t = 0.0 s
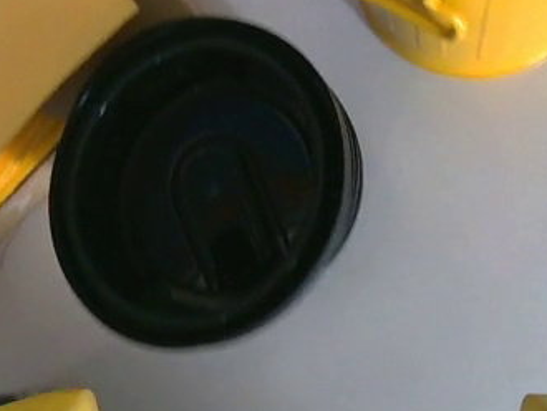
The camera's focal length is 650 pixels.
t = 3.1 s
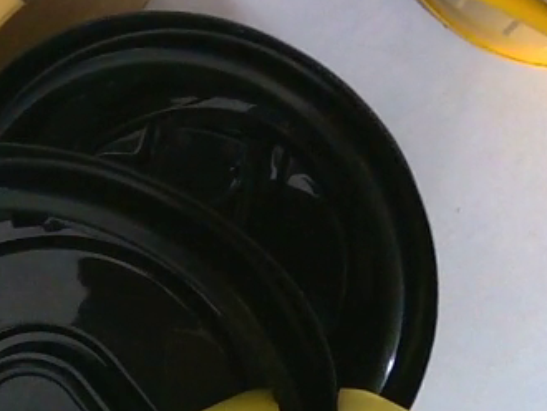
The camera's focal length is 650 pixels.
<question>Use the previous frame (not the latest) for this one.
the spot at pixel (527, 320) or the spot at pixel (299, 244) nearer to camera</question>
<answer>the spot at pixel (299, 244)</answer>
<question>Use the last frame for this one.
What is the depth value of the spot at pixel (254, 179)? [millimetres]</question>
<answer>111 mm</answer>
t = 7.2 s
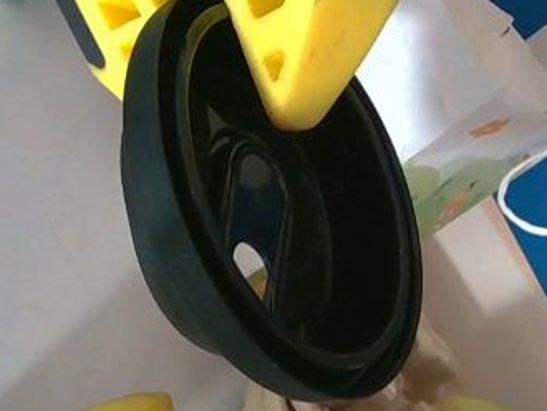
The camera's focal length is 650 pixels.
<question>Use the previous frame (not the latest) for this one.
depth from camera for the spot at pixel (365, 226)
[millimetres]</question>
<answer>111 mm</answer>
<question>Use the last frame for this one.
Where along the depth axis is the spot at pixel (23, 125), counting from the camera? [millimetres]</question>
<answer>461 mm</answer>
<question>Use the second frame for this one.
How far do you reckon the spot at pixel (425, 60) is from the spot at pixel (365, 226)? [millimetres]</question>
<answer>66 mm</answer>
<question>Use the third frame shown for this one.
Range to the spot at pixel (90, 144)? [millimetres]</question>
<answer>496 mm</answer>
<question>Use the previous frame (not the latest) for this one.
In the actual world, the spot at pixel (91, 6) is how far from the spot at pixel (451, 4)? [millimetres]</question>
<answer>82 mm</answer>
